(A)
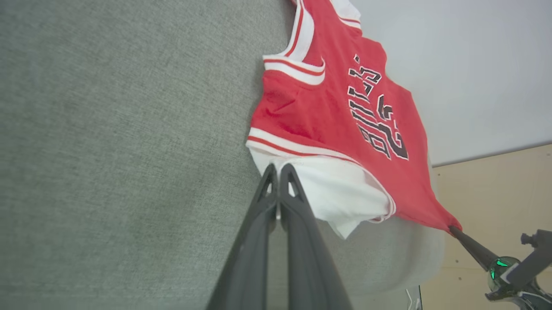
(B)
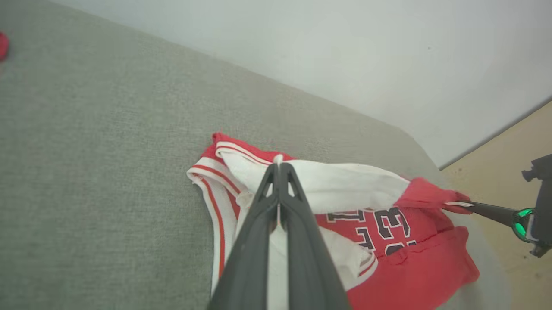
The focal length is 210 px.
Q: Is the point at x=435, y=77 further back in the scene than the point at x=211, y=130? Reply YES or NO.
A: YES
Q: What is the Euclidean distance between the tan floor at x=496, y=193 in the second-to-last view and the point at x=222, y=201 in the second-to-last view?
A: 55.8 in
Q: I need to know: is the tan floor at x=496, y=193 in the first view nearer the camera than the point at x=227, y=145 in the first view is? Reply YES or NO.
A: NO
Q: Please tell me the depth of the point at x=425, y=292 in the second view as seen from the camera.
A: 9.2 in
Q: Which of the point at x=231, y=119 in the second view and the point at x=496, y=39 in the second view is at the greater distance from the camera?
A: The point at x=496, y=39 in the second view
